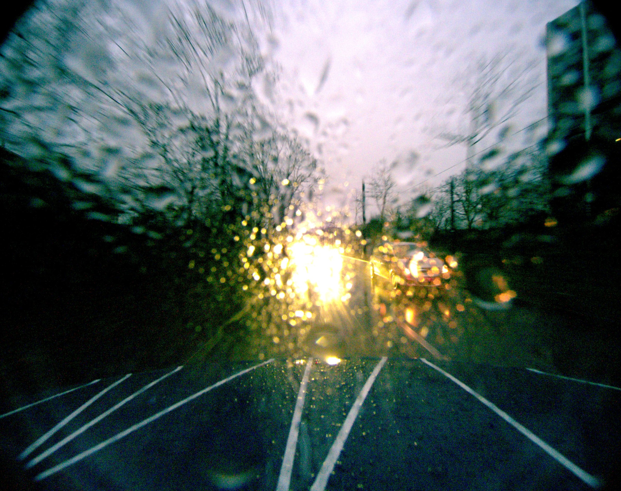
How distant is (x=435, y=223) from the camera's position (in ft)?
182

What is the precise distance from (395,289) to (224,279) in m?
6.17

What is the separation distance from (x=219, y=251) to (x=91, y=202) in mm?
5493

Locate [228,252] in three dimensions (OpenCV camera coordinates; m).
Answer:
(-4.82, 0.23, 12.57)

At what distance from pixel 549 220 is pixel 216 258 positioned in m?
39.8

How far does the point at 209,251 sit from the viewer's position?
1080 centimetres

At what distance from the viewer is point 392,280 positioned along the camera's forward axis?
7625 mm

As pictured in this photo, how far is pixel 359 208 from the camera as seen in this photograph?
27.6 m

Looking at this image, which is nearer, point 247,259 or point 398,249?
point 398,249

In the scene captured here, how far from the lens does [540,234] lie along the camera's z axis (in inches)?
1056

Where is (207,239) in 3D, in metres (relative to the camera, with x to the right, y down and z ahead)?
(-6.09, -0.52, 12.74)

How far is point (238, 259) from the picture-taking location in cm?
1198

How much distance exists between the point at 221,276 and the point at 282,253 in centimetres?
2124

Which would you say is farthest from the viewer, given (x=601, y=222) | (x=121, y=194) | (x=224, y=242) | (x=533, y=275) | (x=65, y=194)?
(x=601, y=222)

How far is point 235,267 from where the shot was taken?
10377 millimetres

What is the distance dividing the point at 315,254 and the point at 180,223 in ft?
29.4

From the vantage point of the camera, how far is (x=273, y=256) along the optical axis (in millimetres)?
21606

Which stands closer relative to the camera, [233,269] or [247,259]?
[233,269]

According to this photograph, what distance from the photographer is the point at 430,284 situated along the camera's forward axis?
24.0 feet

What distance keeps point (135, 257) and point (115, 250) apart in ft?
1.52

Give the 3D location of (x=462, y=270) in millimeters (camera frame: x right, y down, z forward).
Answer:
(8177, 1232, 11855)

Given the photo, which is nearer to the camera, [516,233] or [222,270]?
[222,270]

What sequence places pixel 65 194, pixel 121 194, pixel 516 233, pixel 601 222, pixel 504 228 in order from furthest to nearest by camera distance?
pixel 504 228 → pixel 516 233 → pixel 601 222 → pixel 121 194 → pixel 65 194
